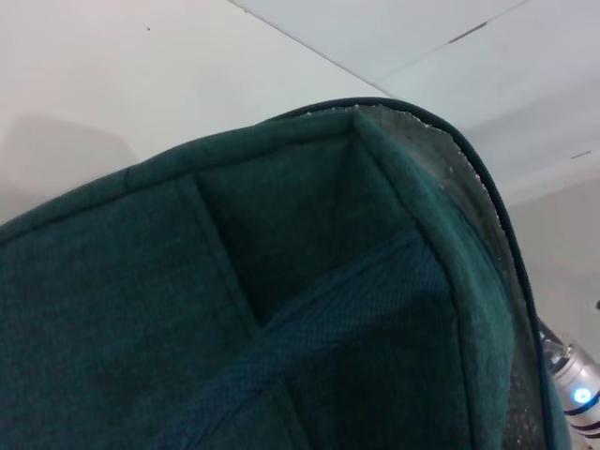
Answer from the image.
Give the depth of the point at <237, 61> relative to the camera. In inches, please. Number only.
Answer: 18.6
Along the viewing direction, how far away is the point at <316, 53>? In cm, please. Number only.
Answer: 59.4
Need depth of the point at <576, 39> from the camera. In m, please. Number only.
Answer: 0.678
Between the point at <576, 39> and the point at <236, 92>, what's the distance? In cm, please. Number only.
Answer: 45.1
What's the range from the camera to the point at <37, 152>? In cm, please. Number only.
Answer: 29.4
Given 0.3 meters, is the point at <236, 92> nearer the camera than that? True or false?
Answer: False
